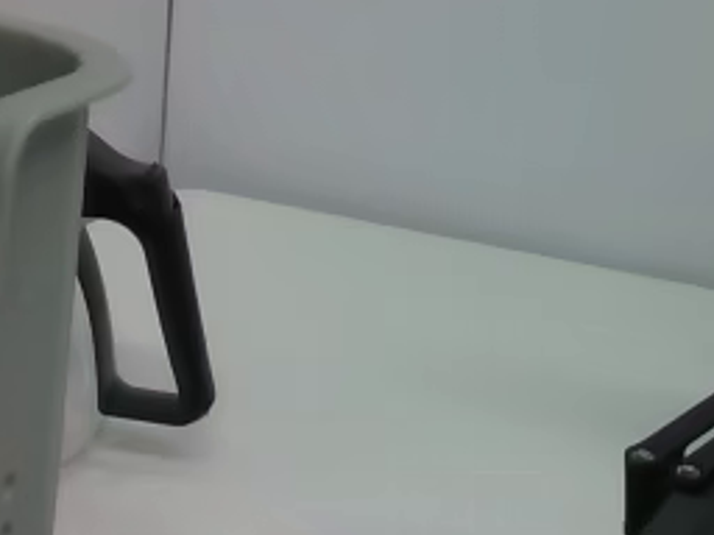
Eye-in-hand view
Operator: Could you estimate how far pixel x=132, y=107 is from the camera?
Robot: 95.5cm or so.
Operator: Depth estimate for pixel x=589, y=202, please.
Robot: 91.9cm or so.
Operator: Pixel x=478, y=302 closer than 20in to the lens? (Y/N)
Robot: N.
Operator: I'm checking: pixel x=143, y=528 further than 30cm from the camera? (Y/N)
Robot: Y.
